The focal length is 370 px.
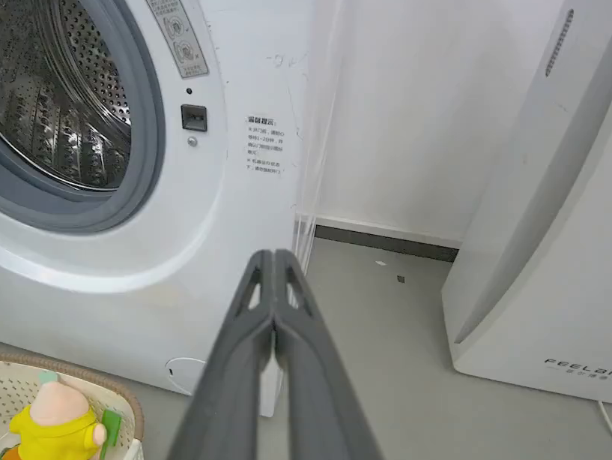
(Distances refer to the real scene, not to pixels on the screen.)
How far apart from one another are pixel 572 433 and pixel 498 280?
29.8 centimetres

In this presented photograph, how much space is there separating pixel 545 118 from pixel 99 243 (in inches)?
23.37

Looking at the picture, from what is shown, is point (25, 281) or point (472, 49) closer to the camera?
point (25, 281)

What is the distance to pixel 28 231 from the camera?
1.452 feet

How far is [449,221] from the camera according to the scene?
0.902 m

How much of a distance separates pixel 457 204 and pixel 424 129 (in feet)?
0.645

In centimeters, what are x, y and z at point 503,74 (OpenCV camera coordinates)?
(35.8, -28.4, 71.2)

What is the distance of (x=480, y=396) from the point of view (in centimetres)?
67.1

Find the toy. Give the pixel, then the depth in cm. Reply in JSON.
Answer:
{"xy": [53, 442], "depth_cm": 41.0}

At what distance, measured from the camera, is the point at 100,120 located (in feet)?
2.395

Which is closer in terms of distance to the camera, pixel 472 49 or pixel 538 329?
pixel 538 329

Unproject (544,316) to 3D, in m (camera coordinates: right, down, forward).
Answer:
(0.345, 0.125, 0.562)

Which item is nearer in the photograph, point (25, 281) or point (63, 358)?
point (25, 281)

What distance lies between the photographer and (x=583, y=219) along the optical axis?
0.464 metres

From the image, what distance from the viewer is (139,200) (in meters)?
0.380

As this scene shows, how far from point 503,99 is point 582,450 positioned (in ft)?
2.027

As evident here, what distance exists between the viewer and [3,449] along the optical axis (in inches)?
19.05

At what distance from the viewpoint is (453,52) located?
2.310 ft
